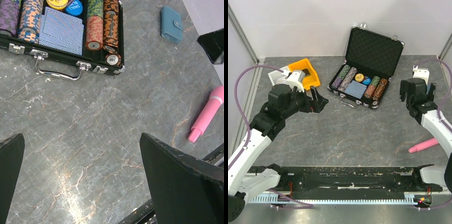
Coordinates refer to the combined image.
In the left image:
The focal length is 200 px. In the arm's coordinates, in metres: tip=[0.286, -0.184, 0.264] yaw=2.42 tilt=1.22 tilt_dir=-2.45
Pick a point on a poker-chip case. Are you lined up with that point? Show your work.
Poker-chip case: pixel (63, 57)
Spot straight below the gripper: (30, 161)
Error right in the picture ≈ 0.046 m
Error up in the picture ≈ 0.205 m
Picture right, in the arm's axes = (cos(yaw), sin(yaw)) = (cos(2.42), sin(2.42)) = (-0.751, 0.661)
Picture up, in the arm's axes = (-sin(yaw), cos(yaw)) = (-0.661, -0.751)
Move = error right · picture right + error up · picture up = 0.046 · (-0.751, 0.661) + 0.205 · (-0.661, -0.751) = (-0.170, -0.124) m
Target = tip + move = (0.286, -0.184) + (-0.170, -0.124) = (0.116, -0.308) m
Distance to move = √((-0.170)² + (-0.124)²) = 0.210 m
Lined up (within 0.02 m)? 0.210 ≥ 0.02, so no
